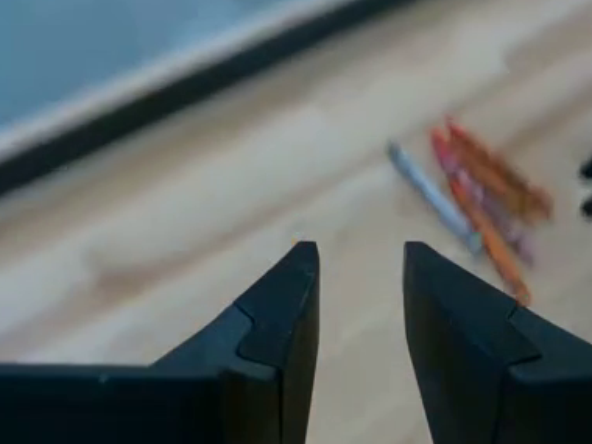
**Question:** Project the fingertip-to-grey crayon at column 446, row 209 vector onto the approach axis: how long is it? Tell me briefly.
**Answer:** 21.2 centimetres forward.

**Question:** Which way should I jog the tool to line it up with the grey crayon at column 446, row 209, left or right? Tell me briefly.
**Answer:** right

